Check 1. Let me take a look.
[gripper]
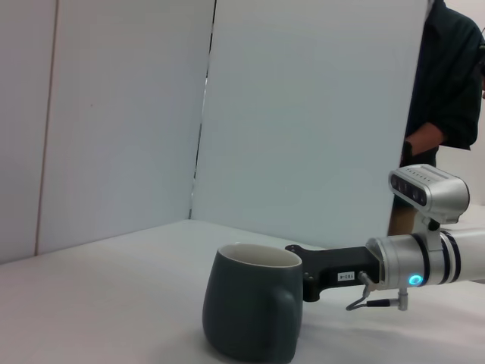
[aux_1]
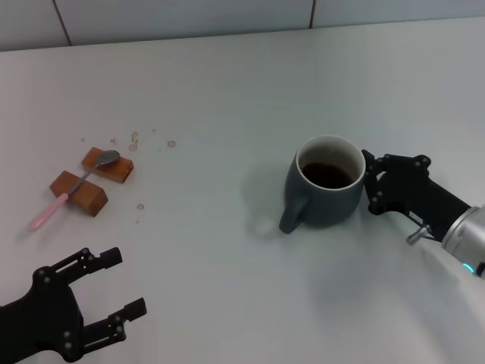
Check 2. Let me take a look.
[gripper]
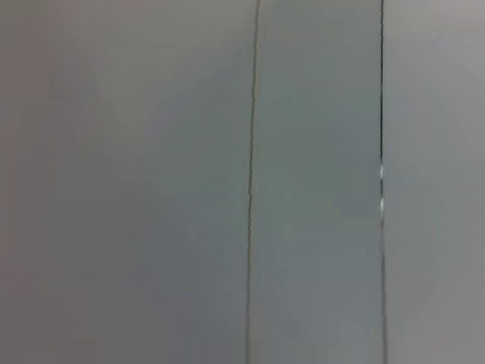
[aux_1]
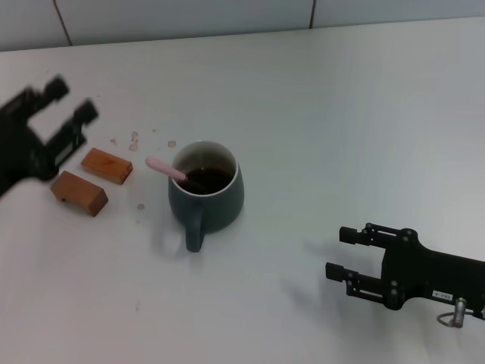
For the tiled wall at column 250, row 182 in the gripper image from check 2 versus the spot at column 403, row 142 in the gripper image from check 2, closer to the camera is the tiled wall at column 250, row 182 in the gripper image from check 2.
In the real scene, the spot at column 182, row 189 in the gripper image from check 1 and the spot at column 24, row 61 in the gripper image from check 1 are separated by 443 millimetres, point to point.
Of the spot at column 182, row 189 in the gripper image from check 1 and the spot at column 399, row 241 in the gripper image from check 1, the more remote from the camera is the spot at column 182, row 189 in the gripper image from check 1.
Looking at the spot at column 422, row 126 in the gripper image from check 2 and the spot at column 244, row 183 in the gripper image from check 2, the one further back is the spot at column 422, row 126 in the gripper image from check 2.
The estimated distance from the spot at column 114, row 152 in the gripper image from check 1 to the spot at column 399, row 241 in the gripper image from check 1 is 445 millimetres.
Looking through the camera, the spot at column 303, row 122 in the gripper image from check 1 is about 891 millimetres away.
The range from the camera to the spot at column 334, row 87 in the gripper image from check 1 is 864 millimetres.
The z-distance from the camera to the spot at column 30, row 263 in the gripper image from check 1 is 587 millimetres.
